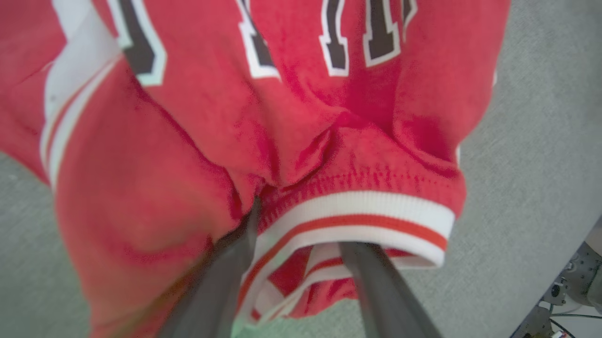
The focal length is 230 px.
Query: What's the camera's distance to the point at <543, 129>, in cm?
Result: It's about 15.0cm away.
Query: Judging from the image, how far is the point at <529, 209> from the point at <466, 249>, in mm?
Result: Around 58mm.
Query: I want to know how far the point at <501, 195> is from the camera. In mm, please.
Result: Maybe 143mm.
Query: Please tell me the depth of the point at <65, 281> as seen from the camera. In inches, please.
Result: I'd say 3.9in.
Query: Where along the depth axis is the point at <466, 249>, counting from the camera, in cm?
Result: Its depth is about 13.8cm.
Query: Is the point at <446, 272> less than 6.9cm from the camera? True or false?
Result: False.
